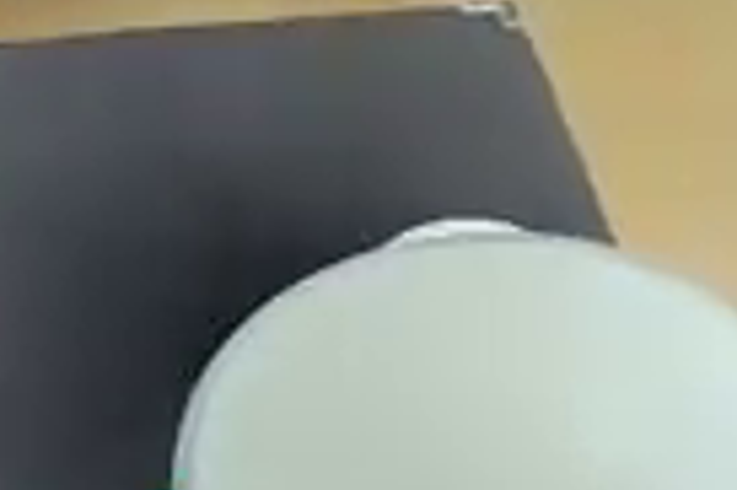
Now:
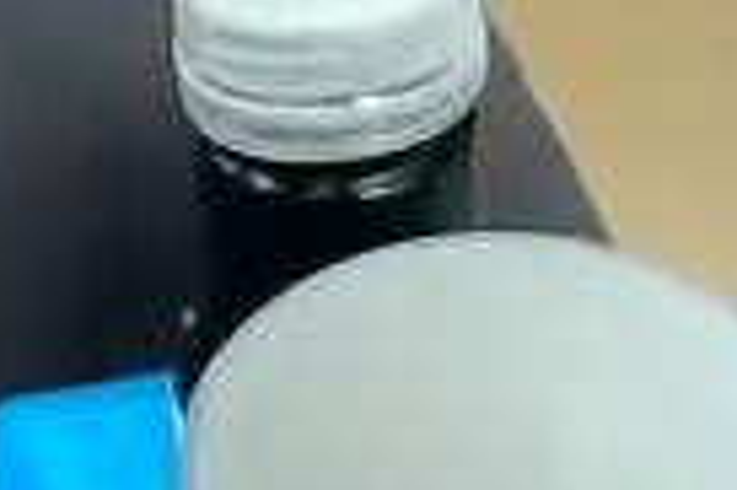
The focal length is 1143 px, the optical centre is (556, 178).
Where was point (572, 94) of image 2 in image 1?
[637, 142]
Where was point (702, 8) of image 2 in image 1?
out of view
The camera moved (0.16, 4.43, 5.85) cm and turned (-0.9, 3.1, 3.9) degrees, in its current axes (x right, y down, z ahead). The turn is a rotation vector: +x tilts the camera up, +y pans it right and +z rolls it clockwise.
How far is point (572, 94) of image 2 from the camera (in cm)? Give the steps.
In image 1: (637, 142)
Lens distortion: small
With the camera's turn undone = (637, 142) rotated by (0.9, -3.1, -3.9) degrees = (572, 121)
Disparity in y = 121 - 94 = 27 px
Pixels from centre = 121 - 178 = -57 px
Depth = (focal length * move down - pixels from centre * move ahead) / disparity = (1143 * 4.43 - (-57) * 5.85) / 27 = (5063.49 - (-333.45)) / 27 = 5396.94 / 27 = 199.9 cm
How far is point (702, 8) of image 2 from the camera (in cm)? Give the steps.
In image 1: out of view, so can't triangulate
Depth: about 222.1 cm
